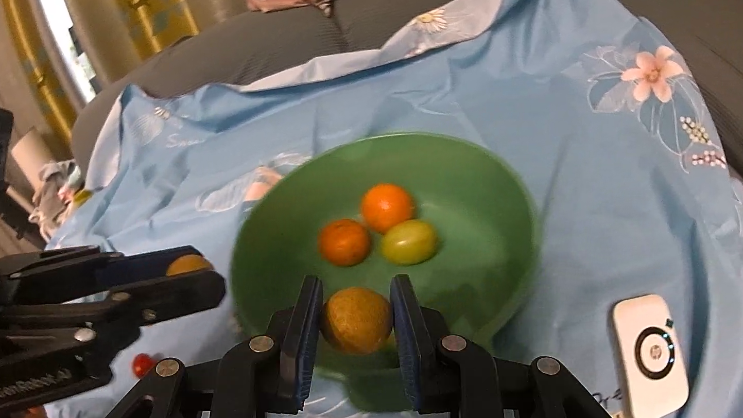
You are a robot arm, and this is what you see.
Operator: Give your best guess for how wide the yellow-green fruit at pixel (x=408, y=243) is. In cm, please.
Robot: 4.9 cm
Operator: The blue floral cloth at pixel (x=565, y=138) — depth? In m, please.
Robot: 0.326 m
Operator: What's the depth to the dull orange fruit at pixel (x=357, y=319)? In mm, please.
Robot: 101 mm
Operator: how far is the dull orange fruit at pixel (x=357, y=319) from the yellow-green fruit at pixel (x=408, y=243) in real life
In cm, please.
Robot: 14.9 cm
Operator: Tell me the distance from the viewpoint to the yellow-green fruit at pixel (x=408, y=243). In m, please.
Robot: 0.245 m
